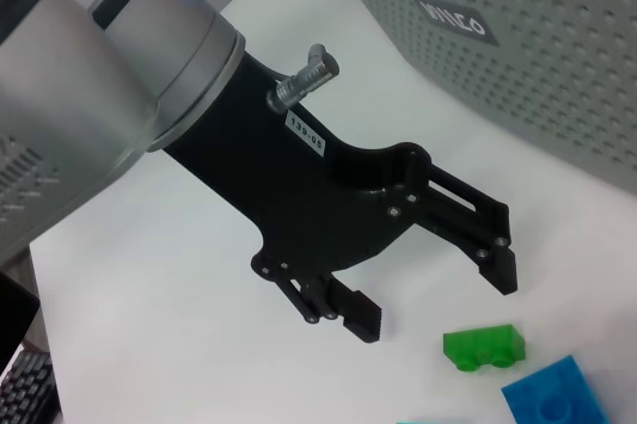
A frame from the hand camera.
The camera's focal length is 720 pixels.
<question>How wide is the green block at <485, 346>, so I know how far to open the claw (inches)?</question>
<answer>0.6 in</answer>
<question>Check the length of the green block at <485, 346>. Give it in inches.</question>
<answer>1.3 in</answer>
